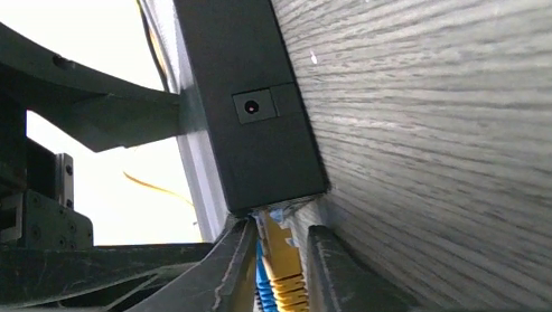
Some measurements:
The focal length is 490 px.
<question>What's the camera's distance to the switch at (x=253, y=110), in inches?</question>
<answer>About 5.5 inches</answer>
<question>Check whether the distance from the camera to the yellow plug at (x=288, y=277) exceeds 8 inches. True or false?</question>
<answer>False</answer>
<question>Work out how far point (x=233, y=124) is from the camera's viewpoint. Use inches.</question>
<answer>About 5.4 inches</answer>
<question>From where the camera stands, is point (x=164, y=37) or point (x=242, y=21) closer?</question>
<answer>Point (x=242, y=21)</answer>
